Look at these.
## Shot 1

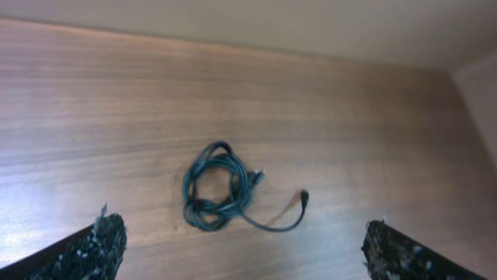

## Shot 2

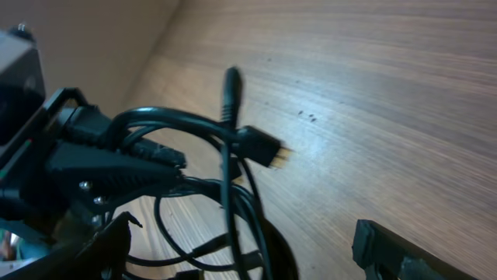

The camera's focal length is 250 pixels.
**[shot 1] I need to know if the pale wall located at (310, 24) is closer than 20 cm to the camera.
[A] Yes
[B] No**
B

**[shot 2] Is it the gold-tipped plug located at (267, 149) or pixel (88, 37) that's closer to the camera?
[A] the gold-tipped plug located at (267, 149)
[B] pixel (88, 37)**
A

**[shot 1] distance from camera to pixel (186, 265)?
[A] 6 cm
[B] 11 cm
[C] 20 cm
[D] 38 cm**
D

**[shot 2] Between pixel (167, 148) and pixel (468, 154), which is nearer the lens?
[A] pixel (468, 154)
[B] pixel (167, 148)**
B

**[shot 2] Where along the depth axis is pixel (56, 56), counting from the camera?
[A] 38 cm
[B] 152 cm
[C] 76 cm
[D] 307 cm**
C

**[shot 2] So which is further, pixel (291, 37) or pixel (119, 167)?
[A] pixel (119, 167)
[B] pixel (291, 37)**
B

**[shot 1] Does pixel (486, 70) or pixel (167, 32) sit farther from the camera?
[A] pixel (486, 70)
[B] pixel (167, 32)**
A

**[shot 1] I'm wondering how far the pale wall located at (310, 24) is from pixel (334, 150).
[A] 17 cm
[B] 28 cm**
B

